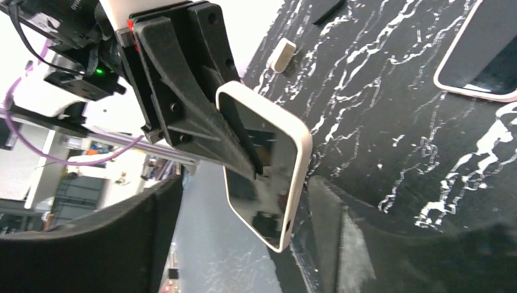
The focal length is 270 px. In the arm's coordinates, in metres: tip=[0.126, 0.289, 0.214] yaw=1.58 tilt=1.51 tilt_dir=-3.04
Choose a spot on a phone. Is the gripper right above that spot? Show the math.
Phone: at (263, 198)
Going straight down, the gripper lands at: (428, 233)
Offset right in the image ≈ -0.044 m
Offset up in the image ≈ 0.014 m
Image right, in the arm's axes = (cos(yaw), sin(yaw)) = (cos(1.58), sin(1.58)) = (-0.009, 1.000)
Image up, in the arm's axes = (-sin(yaw), cos(yaw)) = (-1.000, -0.009)
Move = offset right * image right + offset up * image up = -0.044 * (-0.009, 1.000) + 0.014 * (-1.000, -0.009) = (-0.014, -0.044) m
New position = tip + move = (0.126, 0.289) + (-0.014, -0.044) = (0.112, 0.245) m
Distance to move = sqrt((-0.014)^2 + (-0.044)^2) = 0.046 m
Lined up (within 0.02 m)? 0.046 >= 0.02, so no
